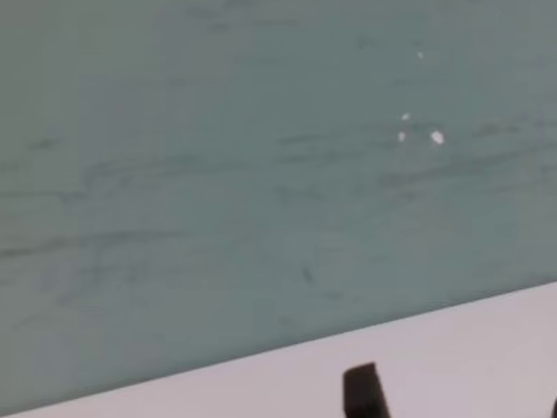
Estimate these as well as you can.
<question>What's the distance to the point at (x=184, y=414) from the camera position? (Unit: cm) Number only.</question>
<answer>49.4</answer>
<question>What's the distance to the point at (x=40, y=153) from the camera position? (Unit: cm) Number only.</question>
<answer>50.9</answer>
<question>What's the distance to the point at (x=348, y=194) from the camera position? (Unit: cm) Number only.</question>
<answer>55.5</answer>
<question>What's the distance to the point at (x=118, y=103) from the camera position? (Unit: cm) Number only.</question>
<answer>51.2</answer>
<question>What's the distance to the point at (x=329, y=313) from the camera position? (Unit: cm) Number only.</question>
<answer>57.0</answer>
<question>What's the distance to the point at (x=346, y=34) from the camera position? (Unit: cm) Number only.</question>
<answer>53.2</answer>
